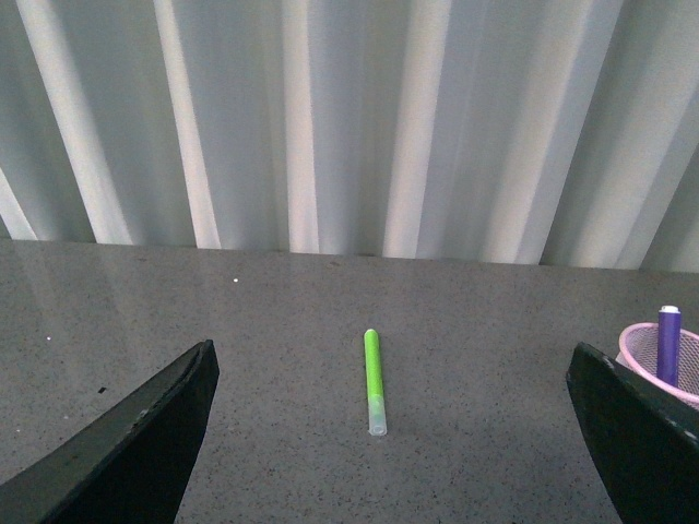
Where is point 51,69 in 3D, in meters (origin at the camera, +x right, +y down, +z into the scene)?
(-0.374, -0.250, 0.543)

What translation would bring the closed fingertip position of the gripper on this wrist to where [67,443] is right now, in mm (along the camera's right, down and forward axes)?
(-52, 6, -35)

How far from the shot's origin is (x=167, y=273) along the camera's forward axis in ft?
2.040

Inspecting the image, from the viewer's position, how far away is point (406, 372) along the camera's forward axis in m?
0.467

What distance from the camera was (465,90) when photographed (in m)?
0.560

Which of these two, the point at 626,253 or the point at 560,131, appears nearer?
the point at 560,131

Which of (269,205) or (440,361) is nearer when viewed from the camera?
(440,361)

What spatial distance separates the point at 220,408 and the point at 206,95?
390mm

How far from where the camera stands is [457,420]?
41.5 cm

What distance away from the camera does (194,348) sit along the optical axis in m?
0.094

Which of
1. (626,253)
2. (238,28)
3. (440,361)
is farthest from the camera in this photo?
(626,253)

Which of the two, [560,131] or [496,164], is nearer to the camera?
[560,131]

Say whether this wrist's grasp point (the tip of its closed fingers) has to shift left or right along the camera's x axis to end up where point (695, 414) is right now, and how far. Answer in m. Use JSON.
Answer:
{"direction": "right", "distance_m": 0.051}

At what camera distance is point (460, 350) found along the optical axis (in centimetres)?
50.3

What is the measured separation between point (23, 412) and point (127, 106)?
41.3 cm

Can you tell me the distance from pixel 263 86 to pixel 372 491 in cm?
49.8

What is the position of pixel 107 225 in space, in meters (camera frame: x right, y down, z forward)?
(-0.379, -0.067, 0.680)

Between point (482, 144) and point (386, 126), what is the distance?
14.2 cm

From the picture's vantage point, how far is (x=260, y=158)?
0.638m

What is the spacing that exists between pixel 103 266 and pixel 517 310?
587 millimetres

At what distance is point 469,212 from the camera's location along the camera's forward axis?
67.7 centimetres

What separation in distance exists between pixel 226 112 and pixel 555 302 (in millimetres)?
519

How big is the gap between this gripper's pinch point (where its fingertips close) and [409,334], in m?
0.431

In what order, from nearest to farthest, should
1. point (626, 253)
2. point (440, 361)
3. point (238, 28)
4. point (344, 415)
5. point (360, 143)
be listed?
point (344, 415) < point (440, 361) < point (238, 28) < point (360, 143) < point (626, 253)

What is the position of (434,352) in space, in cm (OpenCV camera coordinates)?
(9.7, 9.6, 49.9)

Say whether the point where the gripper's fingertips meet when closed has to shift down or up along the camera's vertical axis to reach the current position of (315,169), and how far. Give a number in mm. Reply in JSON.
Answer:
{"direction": "up", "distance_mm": 155}

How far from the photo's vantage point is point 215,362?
0.103m
